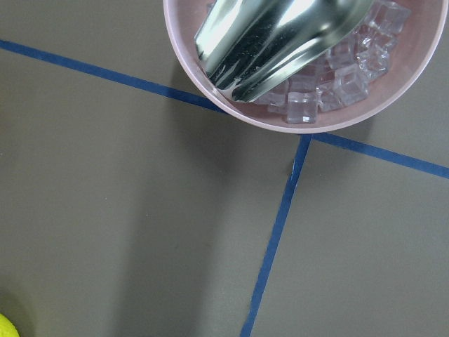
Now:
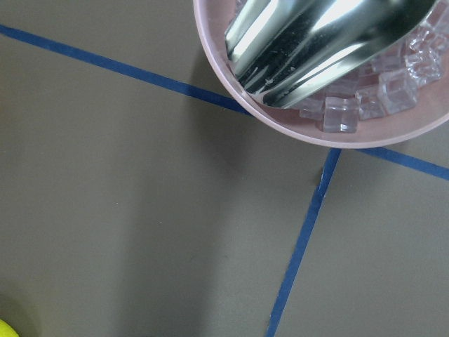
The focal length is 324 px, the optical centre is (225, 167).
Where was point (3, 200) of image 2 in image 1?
out of view
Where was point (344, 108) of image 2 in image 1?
[305, 100]
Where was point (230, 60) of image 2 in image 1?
[201, 61]
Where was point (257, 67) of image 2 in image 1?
[225, 65]
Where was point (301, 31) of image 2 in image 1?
[263, 34]
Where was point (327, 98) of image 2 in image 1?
[290, 93]
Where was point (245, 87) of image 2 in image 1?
[215, 85]
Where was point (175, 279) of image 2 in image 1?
[161, 269]
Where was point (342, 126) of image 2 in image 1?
[304, 117]
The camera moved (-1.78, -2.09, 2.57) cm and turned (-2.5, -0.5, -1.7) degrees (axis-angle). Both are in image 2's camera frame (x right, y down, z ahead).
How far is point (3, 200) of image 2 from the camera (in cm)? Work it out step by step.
In image 1: out of view, so can't triangulate
Estimated depth ≈ 32.4 cm
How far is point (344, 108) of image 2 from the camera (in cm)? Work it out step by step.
In image 1: (305, 100)
Lens distortion: small
With the camera's turn undone = (305, 100) rotated by (2.5, 0.5, 1.7) degrees = (311, 87)
Parallax in x = 311 - 344 = -33 px
Pixels from centre = 311 - 225 = 86 px
Depth = (focal length * move right - pixels from centre * move ahead) / parallax = (324 * (-1.78) - 86 * 2.57) / (-33) = (-576.72 - 221.02) / (-33) = -797.74 / (-33) = 24.2 cm
